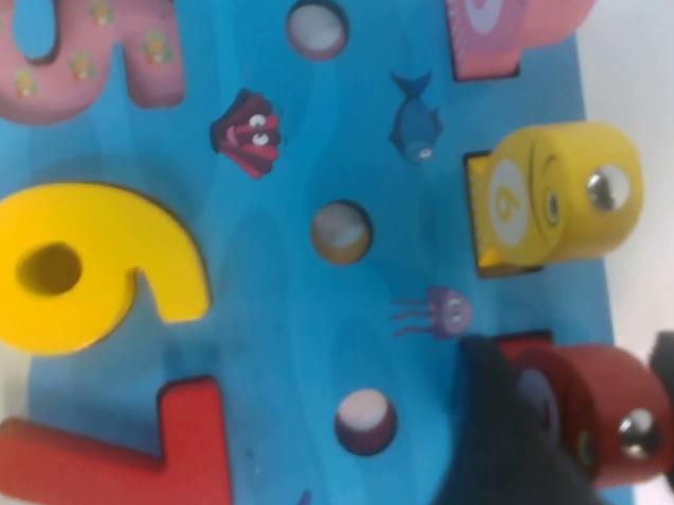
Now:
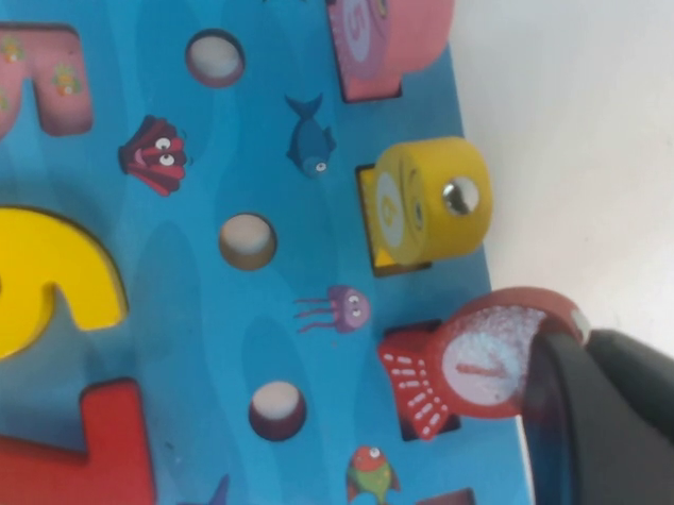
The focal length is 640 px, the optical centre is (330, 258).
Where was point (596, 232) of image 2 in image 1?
out of view
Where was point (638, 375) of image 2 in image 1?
on the gripper
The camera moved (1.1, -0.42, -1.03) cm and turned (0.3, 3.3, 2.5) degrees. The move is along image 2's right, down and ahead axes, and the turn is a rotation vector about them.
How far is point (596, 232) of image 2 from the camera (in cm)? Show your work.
Same point in image 1: out of view, so can't triangulate
Estimated depth ≈ 16.5 cm
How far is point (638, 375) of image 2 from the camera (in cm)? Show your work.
Same point in image 1: it moves with the camera, so can't triangulate
Estimated depth ≈ 9.6 cm
